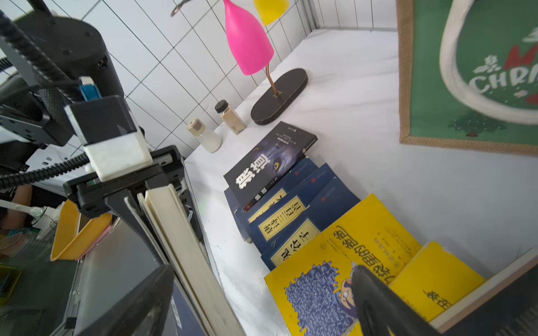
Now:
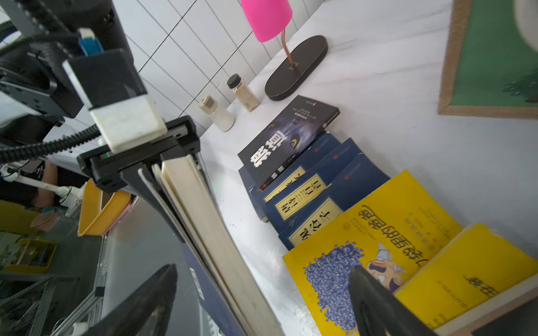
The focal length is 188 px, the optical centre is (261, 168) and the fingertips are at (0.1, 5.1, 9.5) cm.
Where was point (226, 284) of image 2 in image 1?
[199, 301]
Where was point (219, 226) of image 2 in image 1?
[195, 248]
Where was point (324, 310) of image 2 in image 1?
[304, 330]
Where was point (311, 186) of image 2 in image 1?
[292, 208]
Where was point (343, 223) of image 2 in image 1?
[320, 243]
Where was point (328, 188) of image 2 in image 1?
[307, 210]
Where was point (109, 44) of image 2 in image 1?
[102, 85]
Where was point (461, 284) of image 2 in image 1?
[422, 298]
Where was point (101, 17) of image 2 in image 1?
[95, 63]
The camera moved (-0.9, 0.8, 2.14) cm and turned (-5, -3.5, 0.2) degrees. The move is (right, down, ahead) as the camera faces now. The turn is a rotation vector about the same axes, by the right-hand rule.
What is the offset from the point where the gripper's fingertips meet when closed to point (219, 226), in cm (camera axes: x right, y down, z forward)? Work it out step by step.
Same point in image 1: (195, 248)
Lens distortion: small
Corrected for the turn = (195, 248) rotated by (5, 3.5, -0.2) degrees = (210, 228)
Disparity in x = 210 - 219 = -9 px, too small to triangulate
Depth ≈ 10.3 cm
Right of the camera ≈ -2.3 cm
Down from the camera ≈ 3.0 cm
Offset = (right, down, depth) - fingertips = (-2.3, 3.0, 10.3) - (0.1, 5.1, 9.5) = (-2.4, -2.1, 0.8) cm
Between the fingers? no
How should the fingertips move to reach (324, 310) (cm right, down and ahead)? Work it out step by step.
Same point in image 1: (304, 330)
Lens distortion: small
Corrected for the turn = (304, 330) rotated by (5, 3.5, -0.2) degrees = (313, 305)
Disparity in x = 313 - 324 = -11 px
Pixels from centre = 313 - 261 = 52 px
Depth = (focal length · move right - pixels from centre · move ahead) / disparity = (188 · (-0.9) - 52 · 2.14) / (-11) = (-169.2 - 111.28) / (-11) = -280.48 / (-11) = 25.5 cm
Right of the camera ≈ 8.6 cm
Down from the camera ≈ 18.1 cm
Offset = (right, down, depth) - fingertips = (8.6, 18.1, 25.5) - (0.1, 5.1, 9.5) = (8.5, 13.0, 16.0) cm
Between the fingers? no
